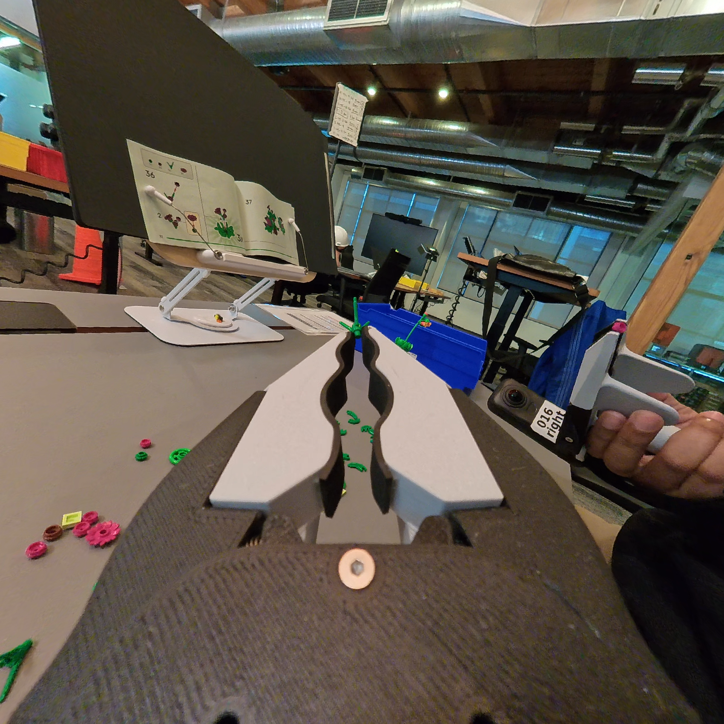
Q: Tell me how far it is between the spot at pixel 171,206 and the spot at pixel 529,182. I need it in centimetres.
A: 593.2
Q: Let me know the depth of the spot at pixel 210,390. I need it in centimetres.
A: 35.3
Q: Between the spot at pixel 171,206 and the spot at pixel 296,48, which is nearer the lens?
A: spot at pixel 171,206
